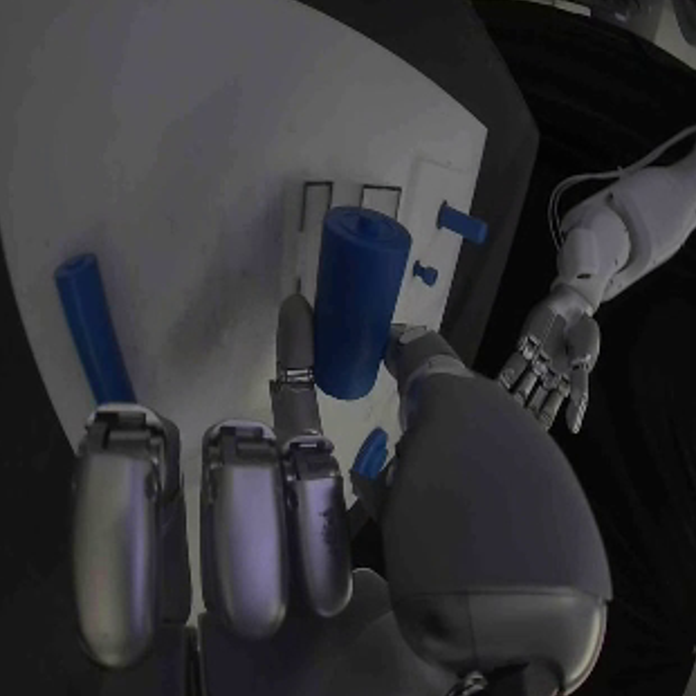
### Find the distance between the spot at pixel (221, 248) and the camera. Spell it out.
five inches

### Find the distance between the spot at pixel (542, 165) and the camera. Spell it out.
thirty-nine inches

### Find the distance between the spot at pixel (216, 414) and the camera. Spell it out.
six inches

### Find the distance between the spot at pixel (342, 138) and the camera. Spell it out.
six inches

### Find the distance between the spot at pixel (474, 288) and the camera. Spell it out.
nineteen inches

### Find the distance between the spot at pixel (472, 331) and the camera. Spell it out.
twenty-two inches

### Give me the range from the camera to the spot at pixel (158, 131). Spell it out.
three inches

